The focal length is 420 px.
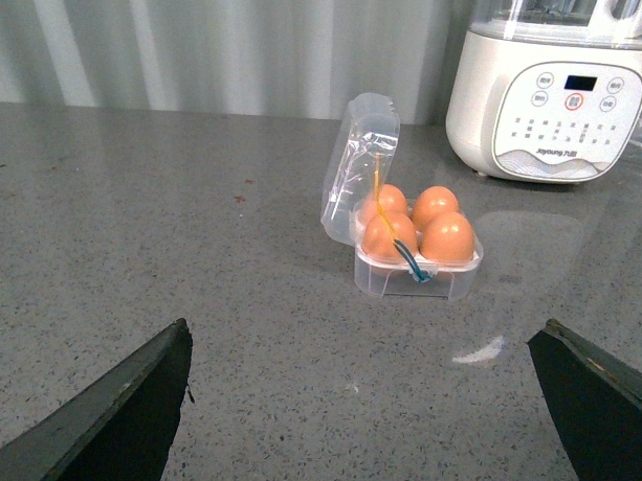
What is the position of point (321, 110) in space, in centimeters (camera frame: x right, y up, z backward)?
(0.0, 23.3, -75.1)

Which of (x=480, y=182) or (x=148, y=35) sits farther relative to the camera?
(x=148, y=35)

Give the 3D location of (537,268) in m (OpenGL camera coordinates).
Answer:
(0.198, -0.025, -0.377)

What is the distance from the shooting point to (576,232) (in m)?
0.437

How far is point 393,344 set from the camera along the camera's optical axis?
11.31 inches

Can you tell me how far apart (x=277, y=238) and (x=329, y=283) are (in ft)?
0.270

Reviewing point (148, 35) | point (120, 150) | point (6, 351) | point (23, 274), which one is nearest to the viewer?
point (6, 351)

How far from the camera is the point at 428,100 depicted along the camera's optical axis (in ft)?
2.404

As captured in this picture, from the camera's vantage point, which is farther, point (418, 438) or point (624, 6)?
point (624, 6)

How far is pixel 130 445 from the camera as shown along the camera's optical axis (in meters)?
0.074

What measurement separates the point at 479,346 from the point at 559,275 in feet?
0.452

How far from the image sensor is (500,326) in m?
0.307

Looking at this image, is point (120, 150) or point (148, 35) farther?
point (148, 35)

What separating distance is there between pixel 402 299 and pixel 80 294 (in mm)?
249

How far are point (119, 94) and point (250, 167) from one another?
0.376 m

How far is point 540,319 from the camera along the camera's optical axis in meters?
0.317

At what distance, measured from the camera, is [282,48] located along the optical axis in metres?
0.703

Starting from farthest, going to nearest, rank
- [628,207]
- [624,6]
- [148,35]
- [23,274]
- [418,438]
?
1. [148,35]
2. [628,207]
3. [624,6]
4. [23,274]
5. [418,438]

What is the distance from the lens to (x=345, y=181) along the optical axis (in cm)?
31.2

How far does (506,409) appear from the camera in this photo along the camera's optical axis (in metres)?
0.245

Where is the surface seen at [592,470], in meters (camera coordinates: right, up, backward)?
(0.054, -0.046, -0.081)

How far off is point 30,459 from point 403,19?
0.747 metres

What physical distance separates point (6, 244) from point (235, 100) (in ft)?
1.546
